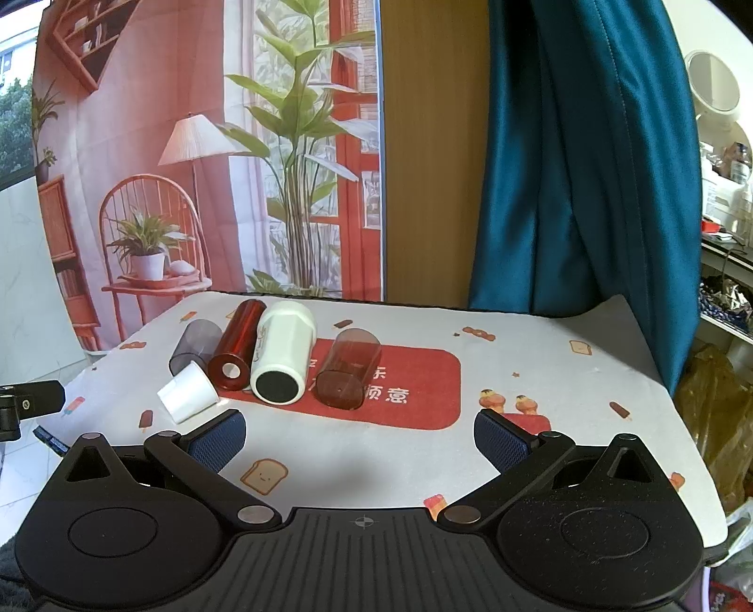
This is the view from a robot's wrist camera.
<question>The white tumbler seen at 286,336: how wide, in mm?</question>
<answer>The white tumbler seen at 286,336: about 71 millimetres.</answer>
